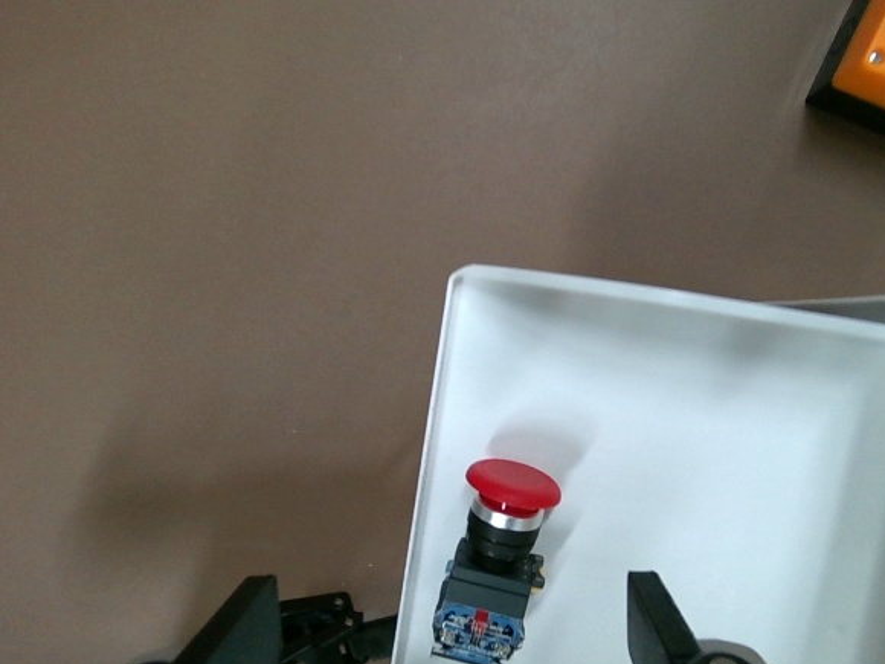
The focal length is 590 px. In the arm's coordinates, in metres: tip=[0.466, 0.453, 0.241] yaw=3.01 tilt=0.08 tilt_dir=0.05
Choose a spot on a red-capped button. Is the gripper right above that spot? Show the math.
Red-capped button: pixel (516, 489)
Going straight down, the gripper lands at: (477, 495)
Offset right in the image ≈ 0.016 m
Offset up in the image ≈ 0.003 m
Image right, in the arm's axes = (cos(yaw), sin(yaw)) = (cos(3.01), sin(3.01)) = (-0.991, 0.131)
Image up, in the arm's axes = (-sin(yaw), cos(yaw)) = (-0.131, -0.991)
Move = offset right * image right + offset up * image up = 0.016 * (-0.991, 0.131) + 0.003 * (-0.131, -0.991) = (-0.016, -0.001) m
Target = tip + move = (0.466, 0.453) + (-0.016, -0.001) = (0.450, 0.452) m
Length of the move = sqrt((-0.016)^2 + (-0.001)^2) = 0.016 m
Lined up (within 0.02 m)? 0.016 < 0.02, so yes
